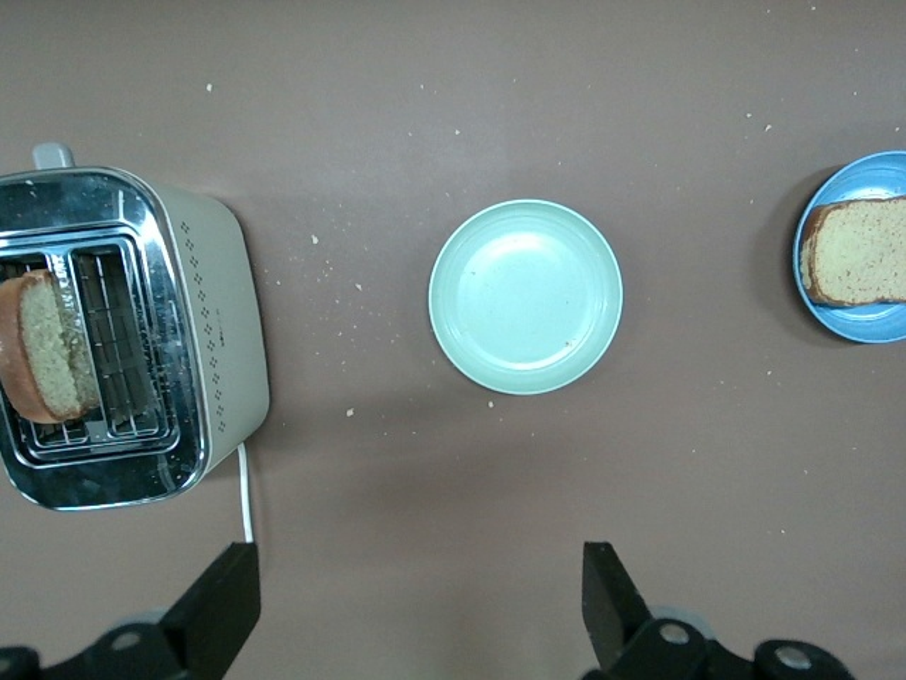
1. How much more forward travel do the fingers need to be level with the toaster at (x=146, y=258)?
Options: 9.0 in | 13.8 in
9.0 in
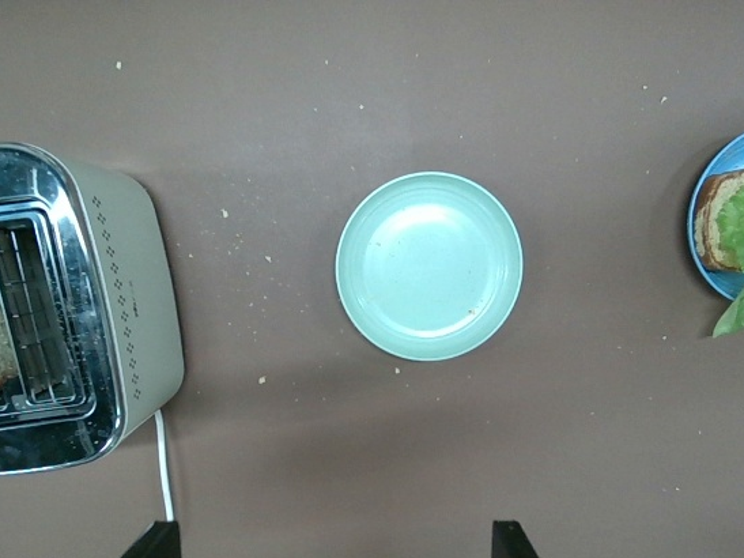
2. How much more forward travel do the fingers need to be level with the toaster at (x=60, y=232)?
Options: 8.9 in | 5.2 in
8.9 in
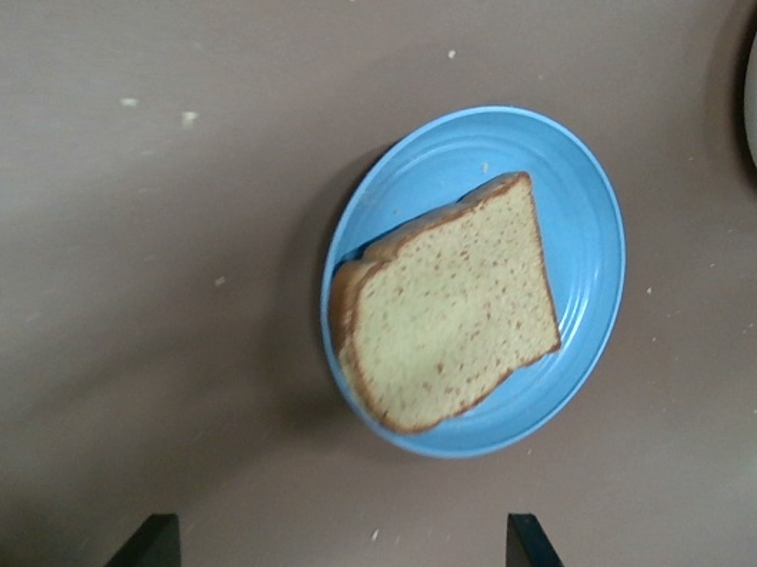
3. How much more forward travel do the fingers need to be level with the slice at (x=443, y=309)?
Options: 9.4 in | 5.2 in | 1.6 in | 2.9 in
5.2 in
